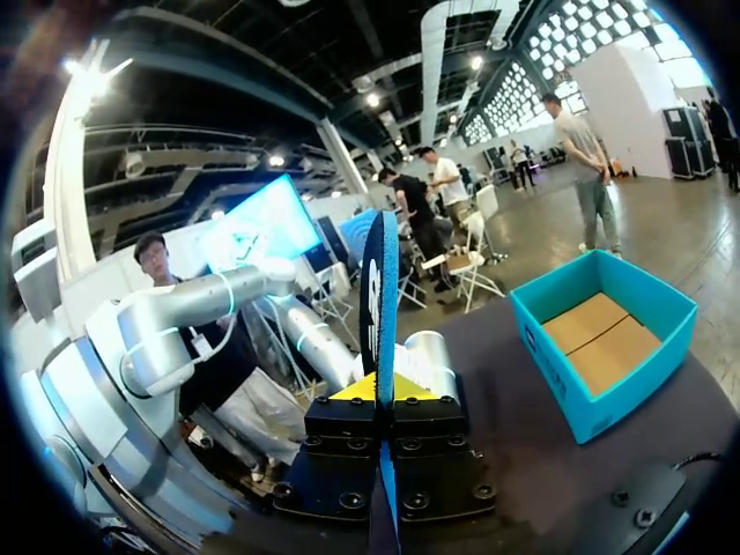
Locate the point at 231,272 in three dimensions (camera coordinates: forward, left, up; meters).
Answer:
(0.476, 0.353, 0.028)

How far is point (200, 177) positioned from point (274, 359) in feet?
14.741

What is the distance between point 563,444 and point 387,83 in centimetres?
719.0

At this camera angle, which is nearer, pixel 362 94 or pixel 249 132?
pixel 249 132

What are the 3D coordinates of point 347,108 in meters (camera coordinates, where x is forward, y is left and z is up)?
(5.251, 1.048, 4.742)

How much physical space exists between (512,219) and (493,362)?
14.229 ft

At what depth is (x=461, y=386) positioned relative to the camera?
536 millimetres

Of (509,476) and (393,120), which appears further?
(393,120)

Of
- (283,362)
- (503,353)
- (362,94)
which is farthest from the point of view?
(362,94)

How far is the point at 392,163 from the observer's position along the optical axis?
6988mm

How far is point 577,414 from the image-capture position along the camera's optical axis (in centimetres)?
24.8

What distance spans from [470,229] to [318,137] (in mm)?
5841

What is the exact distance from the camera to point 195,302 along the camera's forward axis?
1.221 ft

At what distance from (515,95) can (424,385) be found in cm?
814.8

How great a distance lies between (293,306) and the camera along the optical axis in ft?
1.980

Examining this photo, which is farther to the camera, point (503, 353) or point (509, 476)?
point (503, 353)

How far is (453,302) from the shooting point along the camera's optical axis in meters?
2.587

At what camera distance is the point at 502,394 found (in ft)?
1.470

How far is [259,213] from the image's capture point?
5.614 ft

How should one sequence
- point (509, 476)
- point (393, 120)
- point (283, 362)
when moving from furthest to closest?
point (393, 120), point (283, 362), point (509, 476)

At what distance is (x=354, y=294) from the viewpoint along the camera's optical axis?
4.663 meters

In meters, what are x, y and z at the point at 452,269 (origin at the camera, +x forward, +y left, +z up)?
(2.124, -0.592, 0.128)

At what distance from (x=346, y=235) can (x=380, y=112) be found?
17.705ft
